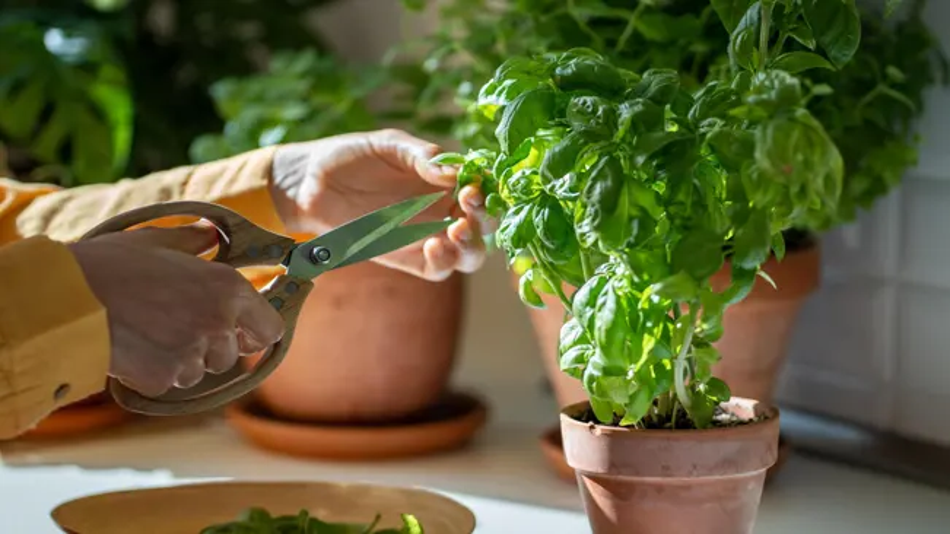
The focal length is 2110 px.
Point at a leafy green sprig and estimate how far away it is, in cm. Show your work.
Location: (648, 209)
Edge pixels: (631, 425), (657, 69)
Apparent size = sqrt((657 - 631)**2 + (425 - 69)**2) = 357 px
Physical size ~ 18.8 cm
Depth = focal length * physical size / apparent size = 2110 * 18.8 / 357 = 111.1 cm
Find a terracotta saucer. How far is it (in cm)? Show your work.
Location: (364, 436)
Edge pixels: (238, 431), (483, 425)
Apparent size = sqrt((483 - 238)**2 + (431 - 425)**2) = 245 px
Physical size ~ 17.8 cm
Depth = focal length * physical size / apparent size = 2110 * 17.8 / 245 = 153.3 cm
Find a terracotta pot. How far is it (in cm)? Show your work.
Location: (365, 347)
Edge pixels: (257, 397), (461, 304)
Apparent size = sqrt((461 - 257)**2 + (397 - 304)**2) = 224 px
Physical size ~ 16.4 cm
Depth = focal length * physical size / apparent size = 2110 * 16.4 / 224 = 154.5 cm
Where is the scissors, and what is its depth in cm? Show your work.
Location: (277, 289)
Edge pixels: (111, 380), (441, 193)
Apparent size = sqrt((441 - 111)**2 + (380 - 193)**2) = 379 px
Physical size ~ 21.8 cm
Depth = focal length * physical size / apparent size = 2110 * 21.8 / 379 = 121.4 cm
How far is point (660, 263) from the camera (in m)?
1.100
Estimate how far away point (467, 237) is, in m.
1.292
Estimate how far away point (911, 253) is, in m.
1.483
